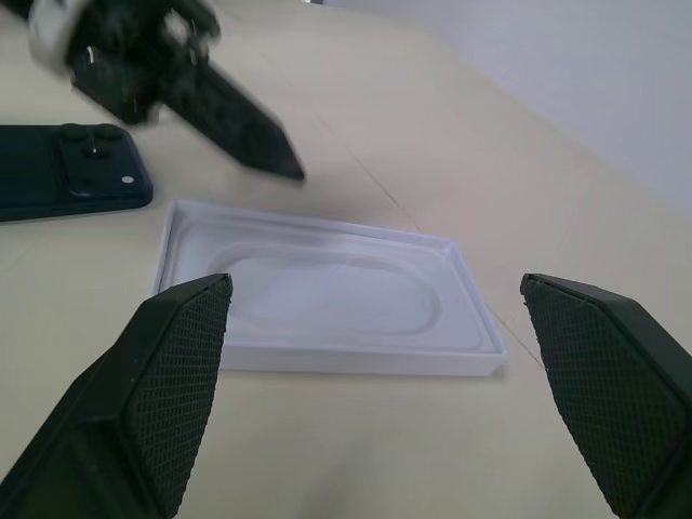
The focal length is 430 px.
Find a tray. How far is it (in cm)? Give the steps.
Pixel: (375, 292)
Opposite edges: (156, 277), (494, 325)
Size in pixels = sqrt((494 - 156)^2 + (325 - 277)^2) = 341 px
Real size ≈ 18.0 cm
Distance from the camera = focal length * real size / size in pixels = 430 * 18.0 / 341 = 22.7 cm
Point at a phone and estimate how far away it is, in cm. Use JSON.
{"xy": [63, 170], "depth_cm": 24.1}
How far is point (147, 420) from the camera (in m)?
0.061
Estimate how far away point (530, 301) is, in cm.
9.7
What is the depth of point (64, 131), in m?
0.261
